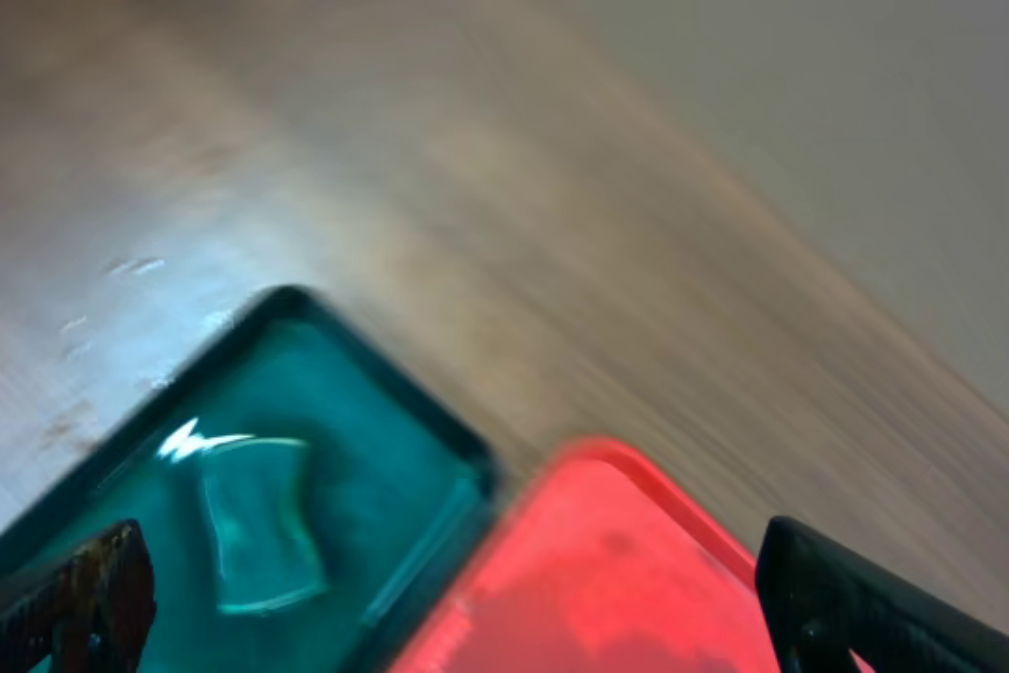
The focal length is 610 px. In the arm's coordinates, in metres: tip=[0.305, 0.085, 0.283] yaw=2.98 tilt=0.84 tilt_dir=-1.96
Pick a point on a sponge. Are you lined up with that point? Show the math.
Sponge: pixel (271, 576)
Going straight down, the gripper lands at: (334, 557)
Error right in the picture: about -0.035 m
Error up in the picture: about -0.011 m
Picture right, in the arm's axes = (cos(yaw), sin(yaw)) = (cos(2.98), sin(2.98)) = (-0.987, 0.161)
Picture up, in the arm's axes = (-sin(yaw), cos(yaw)) = (-0.161, -0.987)
Move = error right * picture right + error up * picture up = -0.035 * (-0.987, 0.161) + (-0.011) * (-0.161, -0.987) = (0.036, 0.005) m
Goal = tip + move = (0.305, 0.085) + (0.036, 0.005) = (0.341, 0.090) m
Distance to move = sqrt(0.036^2 + 0.005^2) = 0.036 m
Lined up (within 0.02 m)? 0.036 >= 0.02, so no
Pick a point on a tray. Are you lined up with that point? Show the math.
Tray: pixel (288, 380)
Going straight down, the gripper lands at: (334, 557)
Error right in the picture: about -0.037 m
Error up in the picture: about 0.105 m
Picture right, in the arm's axes = (cos(yaw), sin(yaw)) = (cos(2.98), sin(2.98)) = (-0.987, 0.161)
Picture up, in the arm's axes = (-sin(yaw), cos(yaw)) = (-0.161, -0.987)
Move = error right * picture right + error up * picture up = -0.037 * (-0.987, 0.161) + 0.105 * (-0.161, -0.987) = (0.020, -0.110) m
Goal = tip + move = (0.305, 0.085) + (0.020, -0.110) = (0.325, -0.025) m
Distance to move = sqrt(0.020^2 + (-0.110)^2) = 0.112 m
Lined up (within 0.02 m)? 0.112 >= 0.02, so no
